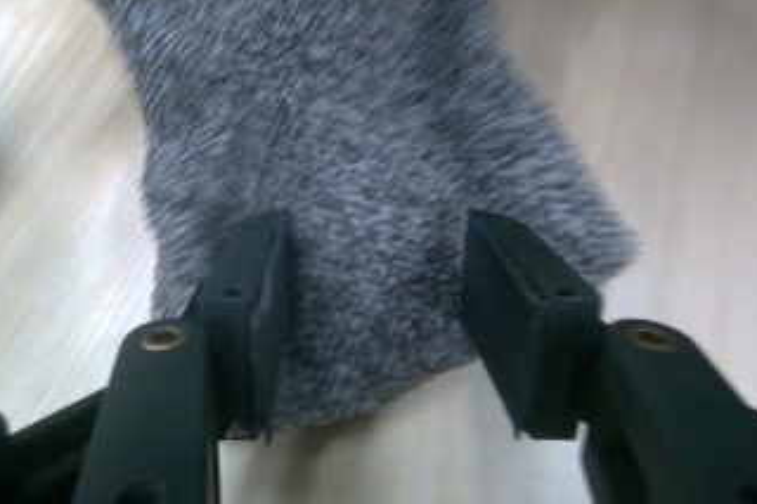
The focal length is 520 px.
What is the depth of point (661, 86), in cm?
16.2
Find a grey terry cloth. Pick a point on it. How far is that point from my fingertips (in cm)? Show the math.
Where the fingertips would meet: pixel (370, 254), depth ≈ 11.4 cm
Grey terry cloth: pixel (341, 107), depth ≈ 12.1 cm
Ahead = object depth - fingertip depth = 12.1 - 11.4 = 0.7 cm
Right of the fingertips ≈ -0.6 cm
Down from the fingertips ≈ -3.4 cm
Straight-line distance = √(ahead² + right² + down²) = √(0.7² + (-0.6)² + (-3.4)²) = 3.5 cm
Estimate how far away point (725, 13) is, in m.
0.18
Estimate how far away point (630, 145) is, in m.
0.15
